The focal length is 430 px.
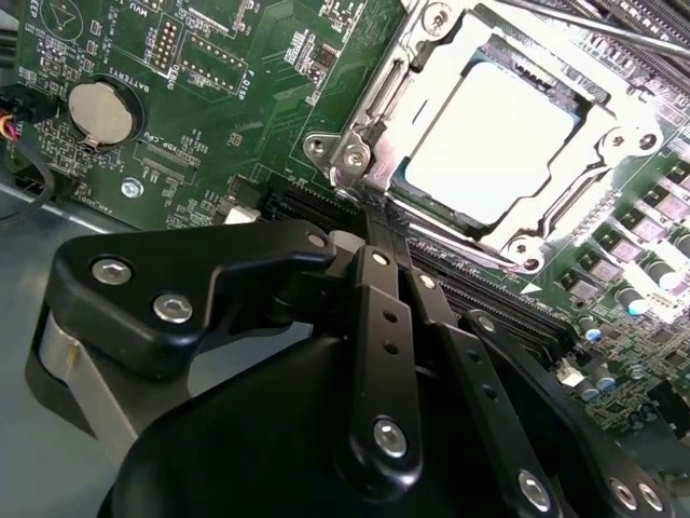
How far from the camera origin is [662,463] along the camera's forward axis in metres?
0.198

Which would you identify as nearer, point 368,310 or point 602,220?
point 368,310

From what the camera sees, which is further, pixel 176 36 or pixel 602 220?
pixel 602 220

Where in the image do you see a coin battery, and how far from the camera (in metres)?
(99, 112), 0.135 metres

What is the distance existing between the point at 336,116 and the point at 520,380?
9.5 cm

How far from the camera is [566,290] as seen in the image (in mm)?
166

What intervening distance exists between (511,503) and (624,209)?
13.2cm

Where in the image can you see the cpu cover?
(404,81)

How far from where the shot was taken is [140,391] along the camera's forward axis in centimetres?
6.7

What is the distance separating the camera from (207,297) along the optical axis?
0.077 meters

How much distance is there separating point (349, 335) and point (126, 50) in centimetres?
11.3

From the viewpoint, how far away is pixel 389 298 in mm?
99

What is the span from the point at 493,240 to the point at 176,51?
0.122 meters

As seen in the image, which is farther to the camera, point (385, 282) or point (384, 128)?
point (384, 128)

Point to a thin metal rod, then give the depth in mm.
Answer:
[581,18], 120 mm

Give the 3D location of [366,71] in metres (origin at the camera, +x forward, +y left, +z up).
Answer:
(0.132, -0.007, 0.057)

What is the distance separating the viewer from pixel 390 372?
7.5 centimetres

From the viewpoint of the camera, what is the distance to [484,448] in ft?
0.227

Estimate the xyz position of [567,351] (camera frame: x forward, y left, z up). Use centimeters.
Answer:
(17.4, -9.2, -3.9)

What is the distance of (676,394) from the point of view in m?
0.191
